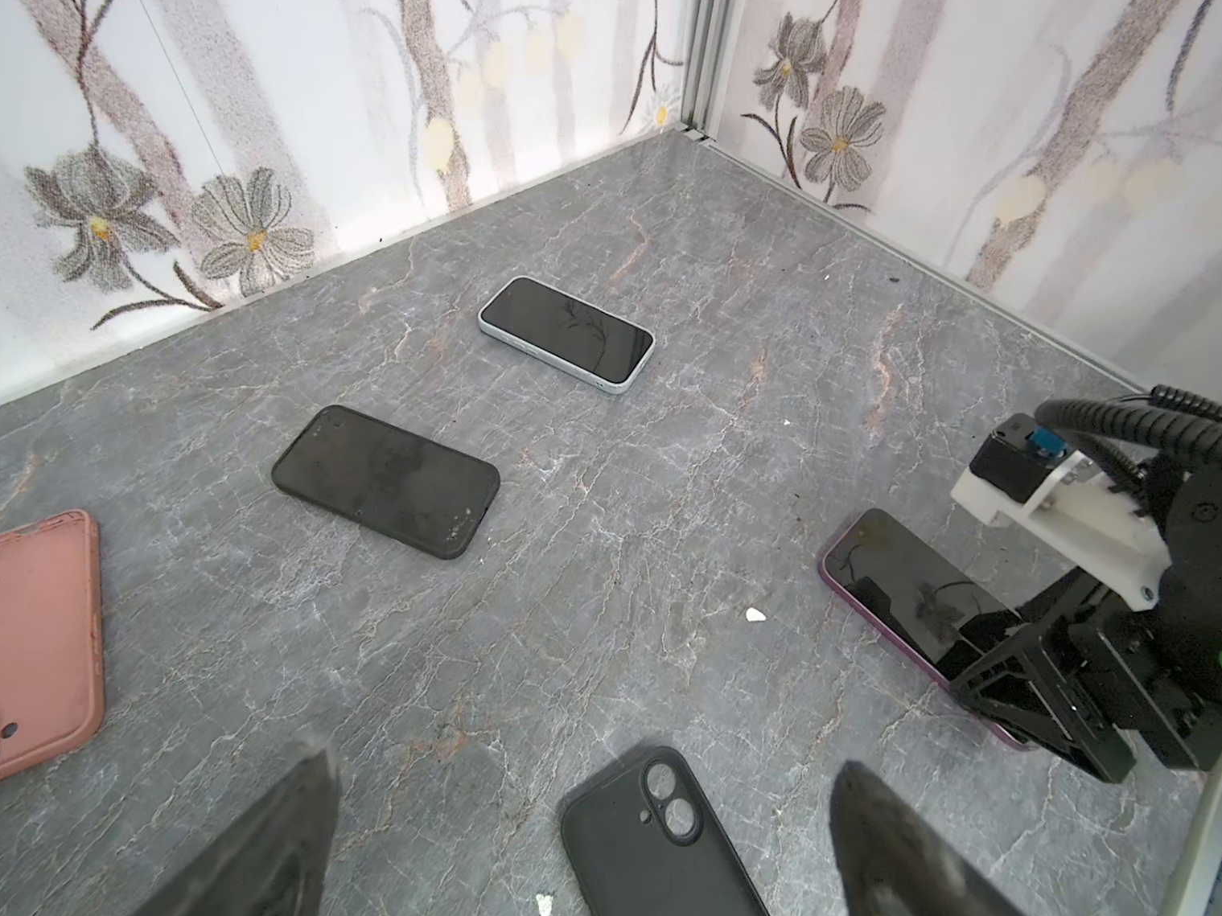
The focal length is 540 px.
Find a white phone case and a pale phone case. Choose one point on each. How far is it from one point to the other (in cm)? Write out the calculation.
White phone case: at (492, 330), depth ≈ 47.1 cm
Pale phone case: at (14, 706), depth ≈ 29.6 cm
Gap across the image ≈ 33.2 cm
Depth gap = 47.1 - 29.6 = 17.5 cm
Straight-line distance = sqrt(gap across the image^2 + depth gap^2) = sqrt(33.2^2 + 17.5^2) = 37.5 cm
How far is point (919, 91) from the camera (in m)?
0.572
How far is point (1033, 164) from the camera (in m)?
0.531
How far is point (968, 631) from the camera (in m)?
0.334
